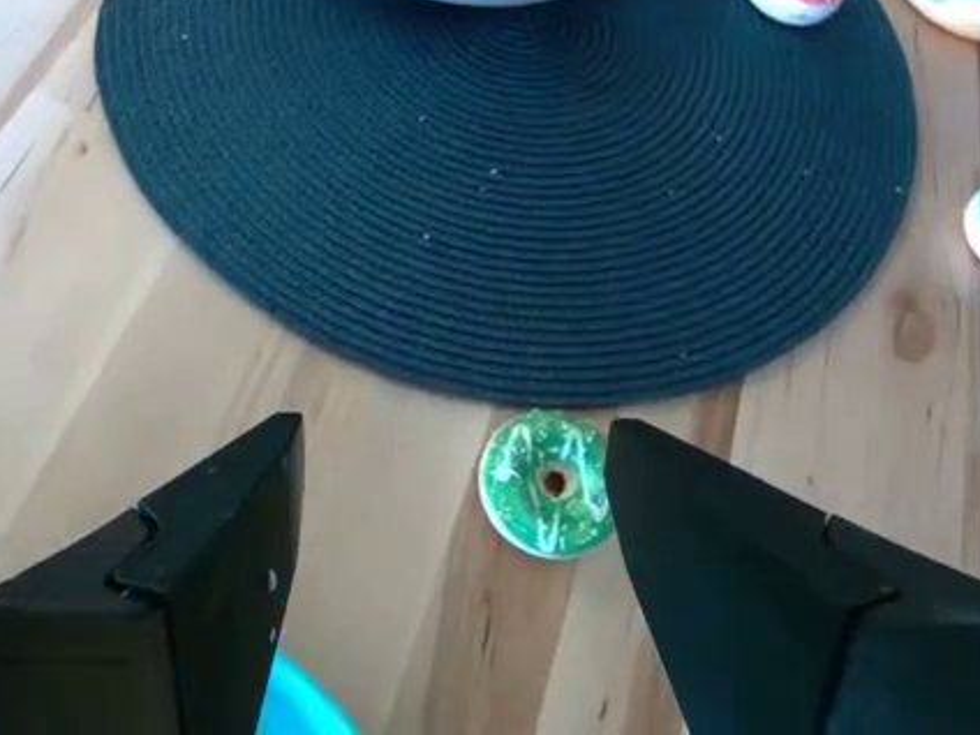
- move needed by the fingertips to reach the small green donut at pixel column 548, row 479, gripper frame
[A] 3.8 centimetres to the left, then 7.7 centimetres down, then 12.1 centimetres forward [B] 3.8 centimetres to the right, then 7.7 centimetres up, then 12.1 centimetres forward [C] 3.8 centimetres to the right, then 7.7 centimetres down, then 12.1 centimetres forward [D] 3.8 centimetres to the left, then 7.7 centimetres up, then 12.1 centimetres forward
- [C]
